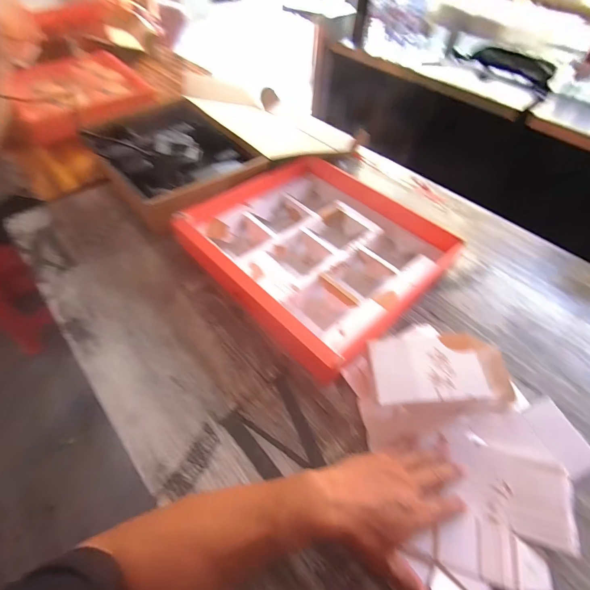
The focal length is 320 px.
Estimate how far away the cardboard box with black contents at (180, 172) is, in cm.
68.3
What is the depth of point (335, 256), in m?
0.53
